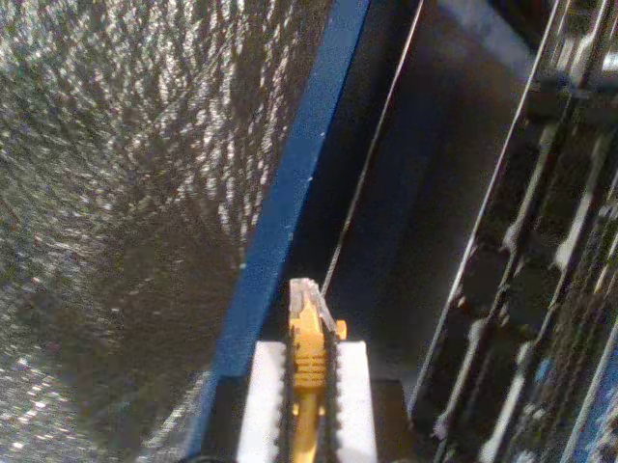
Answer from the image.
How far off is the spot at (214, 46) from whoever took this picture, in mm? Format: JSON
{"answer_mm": 281}

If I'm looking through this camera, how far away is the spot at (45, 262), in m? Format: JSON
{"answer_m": 0.256}

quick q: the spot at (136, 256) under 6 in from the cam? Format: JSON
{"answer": false}

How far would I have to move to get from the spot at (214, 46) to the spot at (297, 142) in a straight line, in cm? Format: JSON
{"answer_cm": 8.2}

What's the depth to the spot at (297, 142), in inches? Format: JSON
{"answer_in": 13.6}

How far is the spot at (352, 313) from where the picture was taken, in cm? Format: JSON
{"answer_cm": 40.1}

